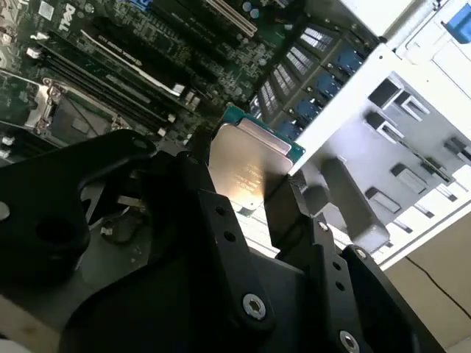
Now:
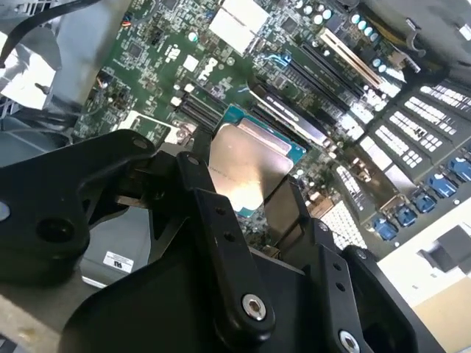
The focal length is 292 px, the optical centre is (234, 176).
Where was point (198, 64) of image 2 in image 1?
[54, 11]
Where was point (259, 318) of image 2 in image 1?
on the gripper
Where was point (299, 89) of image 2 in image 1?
[172, 40]
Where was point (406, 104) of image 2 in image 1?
[288, 55]
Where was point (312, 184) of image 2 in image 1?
hidden
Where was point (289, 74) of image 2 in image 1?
[157, 23]
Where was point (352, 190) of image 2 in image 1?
hidden
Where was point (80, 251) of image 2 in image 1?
on the gripper
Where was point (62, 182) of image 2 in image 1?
on the gripper
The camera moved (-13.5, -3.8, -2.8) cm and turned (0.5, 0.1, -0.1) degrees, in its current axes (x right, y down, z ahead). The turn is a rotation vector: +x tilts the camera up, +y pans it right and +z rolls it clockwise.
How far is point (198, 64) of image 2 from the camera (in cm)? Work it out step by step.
In image 1: (54, 11)
Lens distortion: small
Corrected for the turn = (54, 11) rotated by (-0.5, -0.1, 0.1) degrees = (54, 14)
Shift in x = 54 - 198 = -144 px
Pixels from centre = 54 - 234 = -180 px
Depth = (focal length * move right - pixels from centre * move ahead) / shift = (292 * (-13.5) - (-180) * (-2.8)) / (-144) = (-3942 - 504) / (-144) = -4446 / (-144) = 30.9 cm
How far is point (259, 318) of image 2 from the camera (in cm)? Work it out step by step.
In image 1: it moves with the camera, so can't triangulate
Depth by eye ~ 6.1 cm
